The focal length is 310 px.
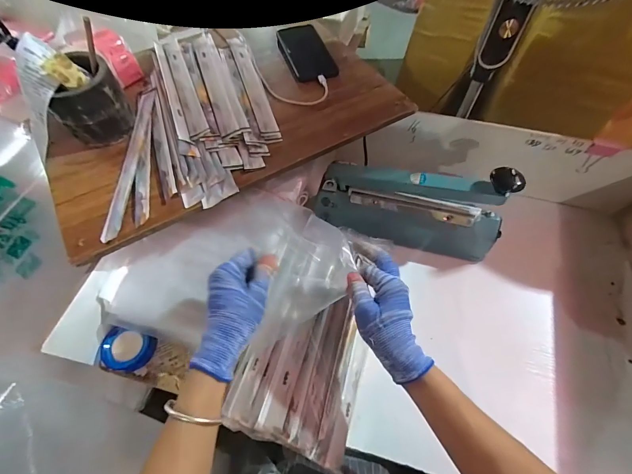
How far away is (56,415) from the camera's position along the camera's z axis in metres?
0.338

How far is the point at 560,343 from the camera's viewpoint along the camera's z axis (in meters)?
0.491

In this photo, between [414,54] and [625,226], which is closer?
[625,226]

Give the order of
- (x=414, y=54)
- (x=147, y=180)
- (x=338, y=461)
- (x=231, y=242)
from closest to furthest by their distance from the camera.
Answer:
(x=338, y=461), (x=147, y=180), (x=231, y=242), (x=414, y=54)

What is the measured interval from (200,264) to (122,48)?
1.300 ft

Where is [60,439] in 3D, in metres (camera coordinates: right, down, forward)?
(-0.267, 0.211, 0.329)

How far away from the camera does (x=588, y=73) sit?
1020 mm

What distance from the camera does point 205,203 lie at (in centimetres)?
42.2

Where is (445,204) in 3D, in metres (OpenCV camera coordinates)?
(0.207, -0.052, 0.503)

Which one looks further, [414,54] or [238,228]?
[414,54]

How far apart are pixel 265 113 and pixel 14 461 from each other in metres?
0.489

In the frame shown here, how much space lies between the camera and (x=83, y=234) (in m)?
0.402

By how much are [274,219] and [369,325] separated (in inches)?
9.81

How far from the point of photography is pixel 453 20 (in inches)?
43.85

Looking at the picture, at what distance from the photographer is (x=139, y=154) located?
0.459 metres

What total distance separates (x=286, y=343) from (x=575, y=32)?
126.4 centimetres

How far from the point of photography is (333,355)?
0.426 m

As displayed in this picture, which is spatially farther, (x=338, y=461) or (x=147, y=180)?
(x=147, y=180)

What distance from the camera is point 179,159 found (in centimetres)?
43.7

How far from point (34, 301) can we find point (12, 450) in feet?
1.594

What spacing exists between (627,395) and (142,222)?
710 mm

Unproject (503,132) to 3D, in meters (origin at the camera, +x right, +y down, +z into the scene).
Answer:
(0.320, -0.179, 0.538)

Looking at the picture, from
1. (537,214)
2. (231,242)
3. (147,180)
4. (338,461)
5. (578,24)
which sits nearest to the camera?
(338,461)
